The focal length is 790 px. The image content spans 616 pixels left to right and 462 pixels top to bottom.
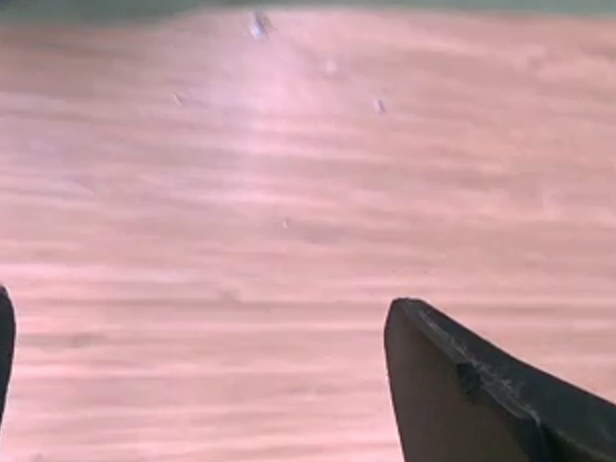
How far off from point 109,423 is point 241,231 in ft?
0.254

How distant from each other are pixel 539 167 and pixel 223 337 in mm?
116

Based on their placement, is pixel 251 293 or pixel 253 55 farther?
pixel 251 293

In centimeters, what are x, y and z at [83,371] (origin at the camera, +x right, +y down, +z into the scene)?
(-6.8, 4.2, 23.3)

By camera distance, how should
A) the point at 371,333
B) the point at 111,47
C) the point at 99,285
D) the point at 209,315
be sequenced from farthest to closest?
1. the point at 371,333
2. the point at 209,315
3. the point at 99,285
4. the point at 111,47

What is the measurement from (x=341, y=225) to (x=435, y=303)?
54 millimetres

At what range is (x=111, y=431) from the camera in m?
0.250

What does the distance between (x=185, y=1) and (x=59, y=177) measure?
56 mm

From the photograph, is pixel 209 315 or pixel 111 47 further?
pixel 209 315

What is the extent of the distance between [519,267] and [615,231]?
39 mm

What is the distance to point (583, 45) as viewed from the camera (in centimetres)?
24.4

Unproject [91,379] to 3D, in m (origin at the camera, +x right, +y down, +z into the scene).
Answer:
(-0.067, 0.045, 0.236)

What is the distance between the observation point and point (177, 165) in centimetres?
21.1

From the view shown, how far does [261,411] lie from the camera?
0.270 meters

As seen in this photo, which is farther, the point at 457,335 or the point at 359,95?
the point at 359,95

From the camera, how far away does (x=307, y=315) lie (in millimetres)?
256

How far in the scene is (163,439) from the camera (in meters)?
0.260

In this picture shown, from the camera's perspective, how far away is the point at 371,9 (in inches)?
8.27

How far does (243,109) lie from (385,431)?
14.8cm

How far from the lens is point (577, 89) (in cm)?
25.2

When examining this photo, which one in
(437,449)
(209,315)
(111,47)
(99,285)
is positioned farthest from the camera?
(209,315)

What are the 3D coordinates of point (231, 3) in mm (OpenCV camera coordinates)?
(-19, -57, 194)

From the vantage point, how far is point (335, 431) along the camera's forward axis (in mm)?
290
